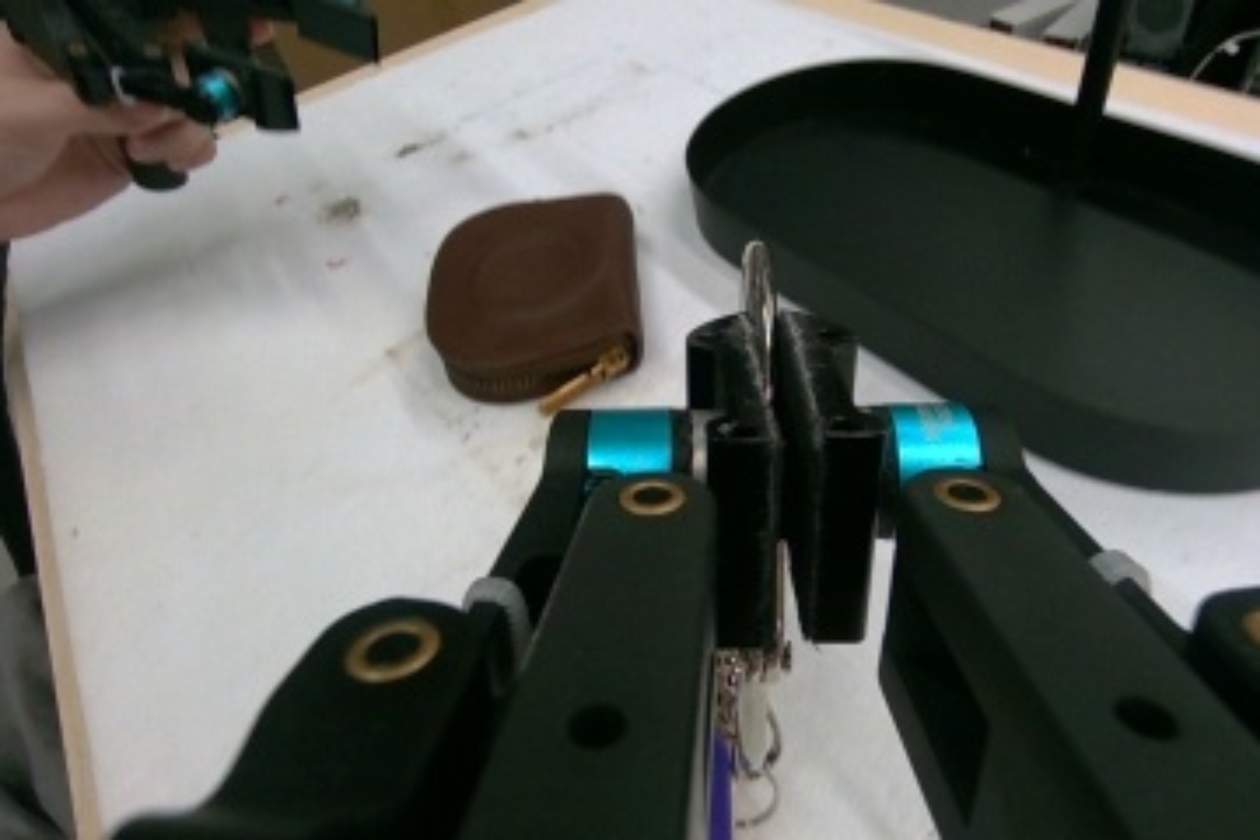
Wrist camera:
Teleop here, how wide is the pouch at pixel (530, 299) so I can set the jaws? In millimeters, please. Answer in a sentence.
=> The real-world width of the pouch at pixel (530, 299) is close to 84 mm.
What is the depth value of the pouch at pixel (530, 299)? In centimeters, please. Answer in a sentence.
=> From where the picture was taken, the pouch at pixel (530, 299) is about 29.8 cm away.
